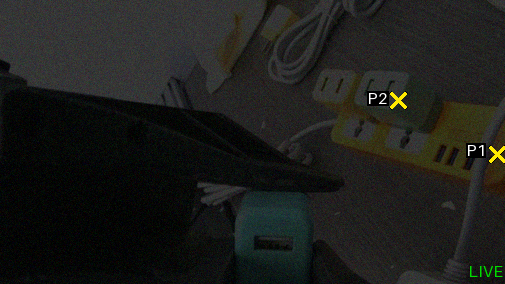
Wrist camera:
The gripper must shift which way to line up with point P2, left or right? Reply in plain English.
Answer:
In this image, point P2 sits on the gripper's right.
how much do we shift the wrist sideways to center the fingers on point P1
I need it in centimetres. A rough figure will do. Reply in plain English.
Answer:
The left/right gap between the gripper fingers and point P1 measures 13 centimeters right.
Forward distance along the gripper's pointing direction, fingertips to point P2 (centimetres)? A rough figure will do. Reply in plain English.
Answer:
The forward distance from the fingertips along the tool axis to point P2 is 12 centimeters.
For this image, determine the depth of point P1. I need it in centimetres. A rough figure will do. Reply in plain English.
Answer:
Point P1 lies at roughly 23 centimeters from the camera.
